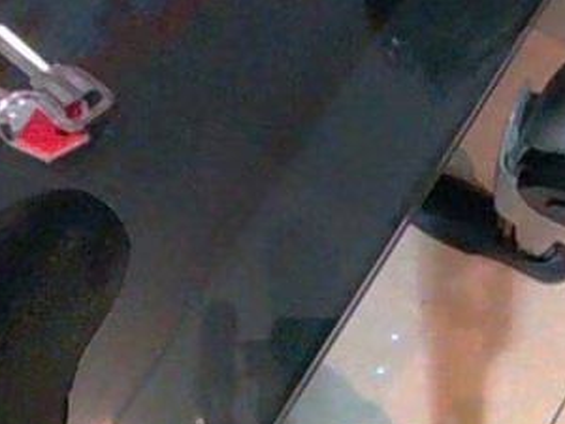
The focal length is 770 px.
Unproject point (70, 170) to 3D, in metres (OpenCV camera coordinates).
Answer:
(-0.063, -0.012, 0.227)

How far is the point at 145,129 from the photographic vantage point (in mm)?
231

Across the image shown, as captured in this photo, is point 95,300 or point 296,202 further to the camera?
point 296,202

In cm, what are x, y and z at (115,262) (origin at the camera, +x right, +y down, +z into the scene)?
(-2.2, 0.7, 9.9)

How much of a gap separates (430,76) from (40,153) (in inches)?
4.72

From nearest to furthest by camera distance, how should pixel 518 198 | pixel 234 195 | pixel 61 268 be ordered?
pixel 61 268
pixel 234 195
pixel 518 198

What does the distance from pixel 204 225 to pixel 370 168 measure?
5.3cm

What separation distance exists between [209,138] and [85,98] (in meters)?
0.038

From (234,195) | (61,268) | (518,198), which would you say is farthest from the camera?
(518,198)

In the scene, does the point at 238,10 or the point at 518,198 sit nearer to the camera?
the point at 238,10

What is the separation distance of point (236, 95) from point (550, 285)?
0.636 m

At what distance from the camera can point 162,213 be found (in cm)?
22.8

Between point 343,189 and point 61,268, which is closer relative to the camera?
point 61,268

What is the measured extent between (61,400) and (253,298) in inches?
5.61

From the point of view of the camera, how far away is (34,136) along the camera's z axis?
0.214 meters

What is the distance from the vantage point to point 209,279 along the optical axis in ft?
0.745

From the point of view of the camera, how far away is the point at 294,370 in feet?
0.740

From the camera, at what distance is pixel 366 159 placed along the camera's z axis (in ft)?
0.770

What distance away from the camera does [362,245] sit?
232mm

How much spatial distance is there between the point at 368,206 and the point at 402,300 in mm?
567

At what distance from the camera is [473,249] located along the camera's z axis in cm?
77.2

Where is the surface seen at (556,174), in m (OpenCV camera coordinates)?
(0.164, -0.022, 0.457)

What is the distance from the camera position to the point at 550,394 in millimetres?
777
